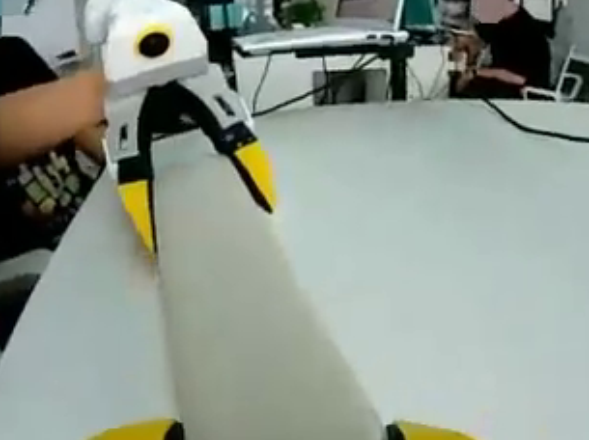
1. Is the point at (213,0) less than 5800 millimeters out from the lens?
Yes.
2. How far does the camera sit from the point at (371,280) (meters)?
About 0.233 meters.
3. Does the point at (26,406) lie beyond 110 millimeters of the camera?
Yes.
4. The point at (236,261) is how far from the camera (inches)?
About 7.2 inches.
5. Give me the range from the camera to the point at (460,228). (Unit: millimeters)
About 281 millimeters.
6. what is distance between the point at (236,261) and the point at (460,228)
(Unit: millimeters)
About 177 millimeters.
